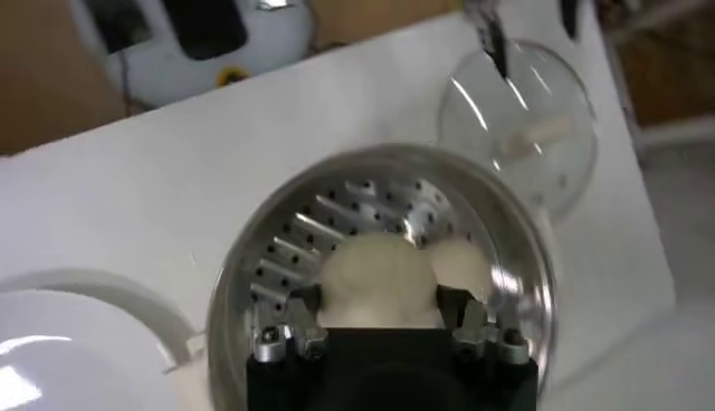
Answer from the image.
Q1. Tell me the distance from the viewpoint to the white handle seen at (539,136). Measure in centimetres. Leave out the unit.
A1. 56.6

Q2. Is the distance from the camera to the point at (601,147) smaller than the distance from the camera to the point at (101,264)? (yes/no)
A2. No

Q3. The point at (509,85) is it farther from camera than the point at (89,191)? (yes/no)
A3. Yes

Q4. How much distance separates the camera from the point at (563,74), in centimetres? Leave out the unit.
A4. 58.0

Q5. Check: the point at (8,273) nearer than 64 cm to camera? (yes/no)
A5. Yes

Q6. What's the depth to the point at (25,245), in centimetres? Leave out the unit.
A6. 39.8

